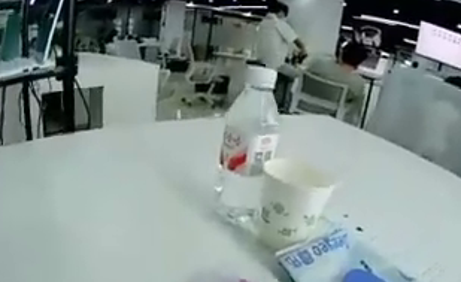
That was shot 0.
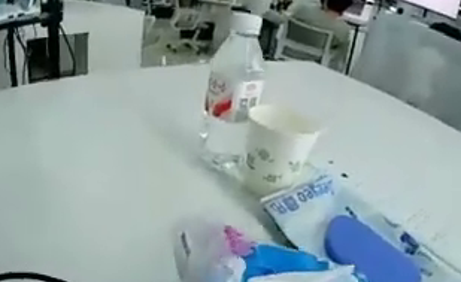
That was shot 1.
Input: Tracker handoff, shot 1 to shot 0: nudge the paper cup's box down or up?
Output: Down
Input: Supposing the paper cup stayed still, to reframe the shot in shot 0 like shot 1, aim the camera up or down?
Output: Down
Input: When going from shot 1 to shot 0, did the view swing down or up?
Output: Up
